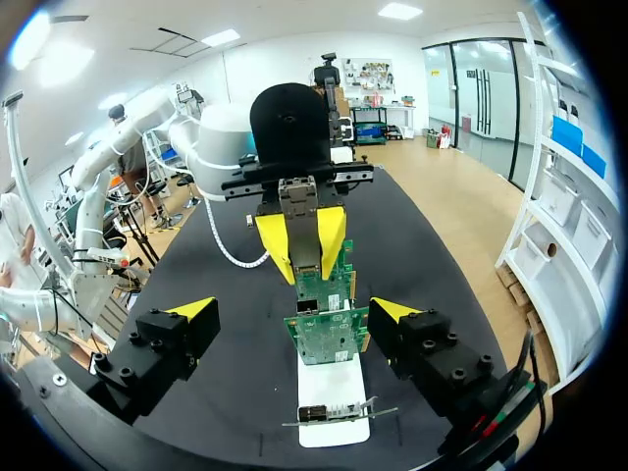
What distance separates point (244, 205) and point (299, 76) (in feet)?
12.438

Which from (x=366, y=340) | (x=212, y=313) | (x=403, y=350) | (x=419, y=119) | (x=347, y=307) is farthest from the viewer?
(x=419, y=119)

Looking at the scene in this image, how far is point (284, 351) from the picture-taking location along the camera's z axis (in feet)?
0.814

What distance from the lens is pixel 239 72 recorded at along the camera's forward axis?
9.935 feet

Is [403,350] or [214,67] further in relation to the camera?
[214,67]

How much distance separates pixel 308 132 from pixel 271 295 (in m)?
0.264

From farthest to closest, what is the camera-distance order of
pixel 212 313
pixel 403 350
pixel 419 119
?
pixel 419 119 > pixel 212 313 > pixel 403 350

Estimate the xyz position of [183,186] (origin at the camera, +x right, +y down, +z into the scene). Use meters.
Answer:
(-2.208, -0.791, 3.418)

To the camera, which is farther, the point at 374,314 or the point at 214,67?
the point at 214,67

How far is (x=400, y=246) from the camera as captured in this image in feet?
1.215

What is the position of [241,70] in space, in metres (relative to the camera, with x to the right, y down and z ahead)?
(-1.139, -3.060, 3.009)

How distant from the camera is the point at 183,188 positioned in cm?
331.3

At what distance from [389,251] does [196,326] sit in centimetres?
36.2

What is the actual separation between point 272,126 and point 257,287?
277 mm

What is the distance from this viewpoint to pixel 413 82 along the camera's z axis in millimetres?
3089

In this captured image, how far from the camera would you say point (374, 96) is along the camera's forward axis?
10.929ft

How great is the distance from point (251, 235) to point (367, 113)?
4.031 metres

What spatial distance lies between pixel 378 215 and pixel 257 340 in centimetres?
37.0

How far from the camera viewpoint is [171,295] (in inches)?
14.04

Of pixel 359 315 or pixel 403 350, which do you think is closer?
pixel 403 350

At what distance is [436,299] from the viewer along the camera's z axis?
0.260 meters

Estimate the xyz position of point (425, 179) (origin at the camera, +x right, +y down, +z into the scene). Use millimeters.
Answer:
(1507, -603, 2139)

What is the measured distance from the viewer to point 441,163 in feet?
8.150
